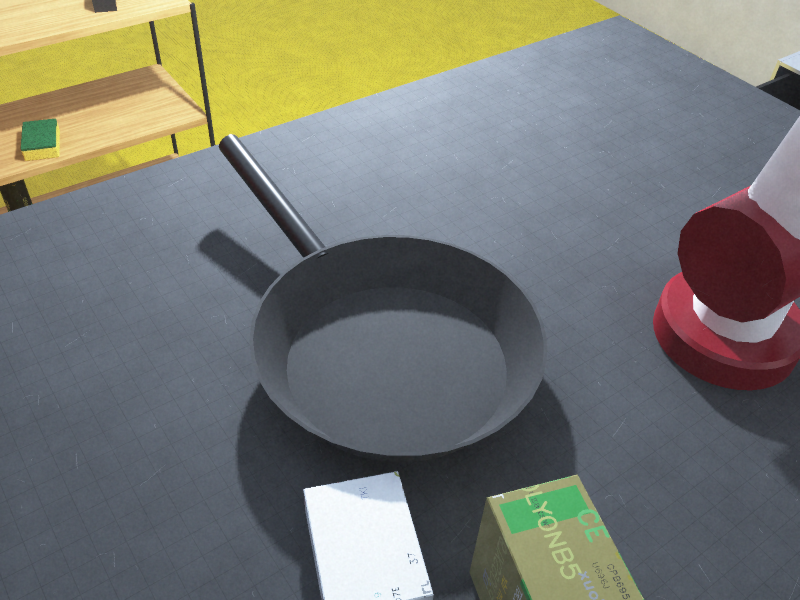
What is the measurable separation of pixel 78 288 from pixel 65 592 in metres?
0.294

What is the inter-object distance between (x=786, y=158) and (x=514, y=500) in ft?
1.021

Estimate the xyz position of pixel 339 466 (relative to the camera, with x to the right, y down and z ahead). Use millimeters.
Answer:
(-46, 126, 591)

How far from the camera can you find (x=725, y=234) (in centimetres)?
59.2

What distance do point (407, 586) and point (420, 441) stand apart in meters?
0.132

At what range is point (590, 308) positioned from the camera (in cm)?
72.3

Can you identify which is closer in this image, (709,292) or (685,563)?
(685,563)

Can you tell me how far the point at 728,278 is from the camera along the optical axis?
23.84 inches

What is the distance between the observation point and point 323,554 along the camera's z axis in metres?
0.508

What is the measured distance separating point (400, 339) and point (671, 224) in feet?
1.101

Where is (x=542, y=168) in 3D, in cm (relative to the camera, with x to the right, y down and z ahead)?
(16.1, -14.8, 87.9)

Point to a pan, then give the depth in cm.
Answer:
[390,337], 68.1 cm

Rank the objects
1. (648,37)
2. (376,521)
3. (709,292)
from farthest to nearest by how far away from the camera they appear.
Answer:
(648,37) → (709,292) → (376,521)

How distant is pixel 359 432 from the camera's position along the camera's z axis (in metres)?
0.609

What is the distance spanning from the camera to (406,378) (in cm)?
64.9

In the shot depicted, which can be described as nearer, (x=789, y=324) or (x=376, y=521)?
(x=376, y=521)

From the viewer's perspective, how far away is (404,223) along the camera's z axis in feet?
2.622

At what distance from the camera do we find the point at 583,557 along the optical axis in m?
0.441
